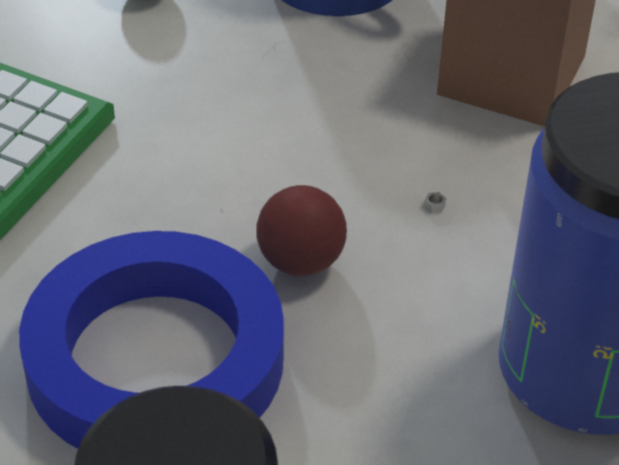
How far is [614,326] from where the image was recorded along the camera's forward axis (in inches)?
22.40

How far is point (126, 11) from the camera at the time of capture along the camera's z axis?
83.3cm

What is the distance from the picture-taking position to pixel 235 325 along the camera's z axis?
2.143 ft

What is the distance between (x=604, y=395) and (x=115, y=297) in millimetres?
227

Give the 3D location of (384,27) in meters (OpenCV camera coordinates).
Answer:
(0.043, -0.117, 0.826)

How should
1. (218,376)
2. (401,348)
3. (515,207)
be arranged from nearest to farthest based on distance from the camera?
(218,376) < (401,348) < (515,207)

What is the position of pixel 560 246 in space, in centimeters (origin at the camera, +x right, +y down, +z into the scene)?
(9.6, 0.5, 55.5)

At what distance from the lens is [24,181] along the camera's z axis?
2.333 feet

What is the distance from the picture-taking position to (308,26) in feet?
2.707

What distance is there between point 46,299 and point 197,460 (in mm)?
201

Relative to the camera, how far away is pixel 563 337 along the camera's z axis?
1.917ft

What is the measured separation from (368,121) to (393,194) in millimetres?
57

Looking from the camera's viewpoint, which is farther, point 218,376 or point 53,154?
point 53,154

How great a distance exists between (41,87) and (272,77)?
12.6 cm

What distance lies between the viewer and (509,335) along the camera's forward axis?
622 mm

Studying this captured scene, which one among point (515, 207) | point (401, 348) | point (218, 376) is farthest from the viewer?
point (515, 207)

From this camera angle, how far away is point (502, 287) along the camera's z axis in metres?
0.685

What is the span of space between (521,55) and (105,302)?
0.816 ft

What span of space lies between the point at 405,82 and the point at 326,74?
0.044 meters

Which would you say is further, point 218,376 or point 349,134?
point 349,134

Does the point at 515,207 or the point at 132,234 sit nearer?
the point at 132,234

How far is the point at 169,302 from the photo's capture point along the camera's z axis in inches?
26.58

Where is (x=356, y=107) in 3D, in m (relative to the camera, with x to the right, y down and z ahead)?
(0.025, -0.067, 0.776)
